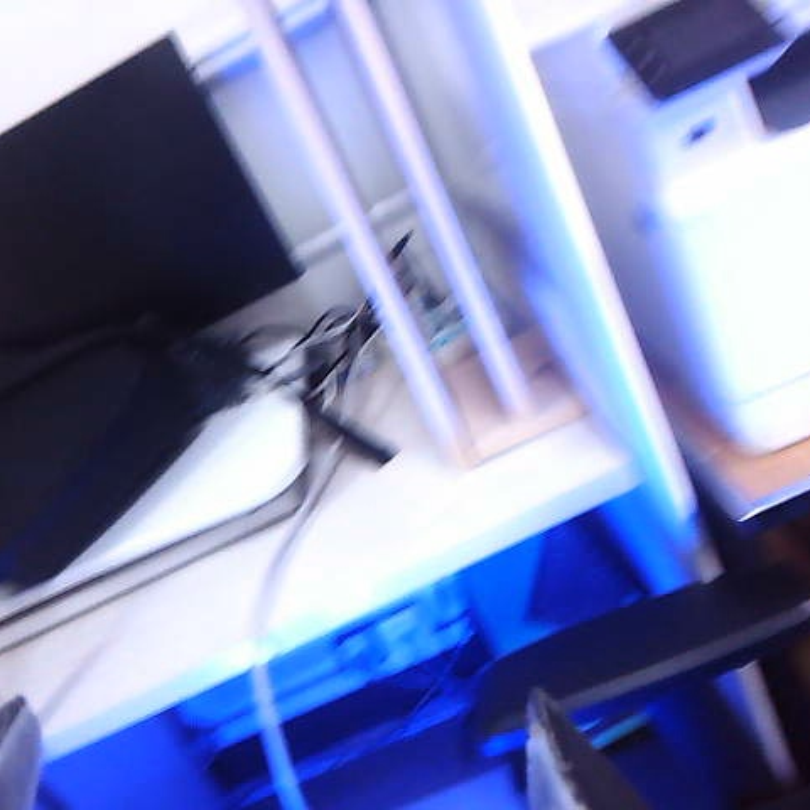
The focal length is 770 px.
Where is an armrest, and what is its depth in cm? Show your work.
Position in the image: (699, 631)
Edge pixels: (629, 606), (661, 690)
Size in the image = sqrt((661 - 629)^2 + (690 - 606)^2) = 90 px
True size ≈ 6.8 cm
Distance from the camera = focal length * true size / size in the image = 770 * 6.8 / 90 = 58.2 cm
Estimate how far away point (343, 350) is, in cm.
99.9
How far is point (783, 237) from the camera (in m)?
0.523
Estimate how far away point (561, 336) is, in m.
0.643
